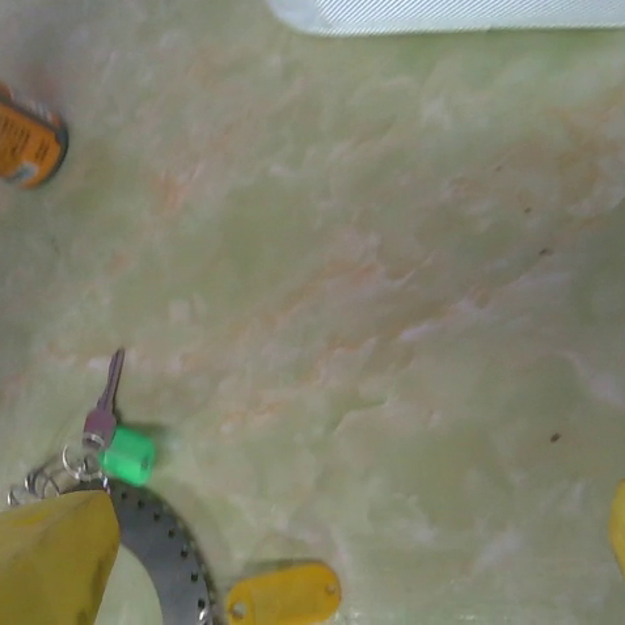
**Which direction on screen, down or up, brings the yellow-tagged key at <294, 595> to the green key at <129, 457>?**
up

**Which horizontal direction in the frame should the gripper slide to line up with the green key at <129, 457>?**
left

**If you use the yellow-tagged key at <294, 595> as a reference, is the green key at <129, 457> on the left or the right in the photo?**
left

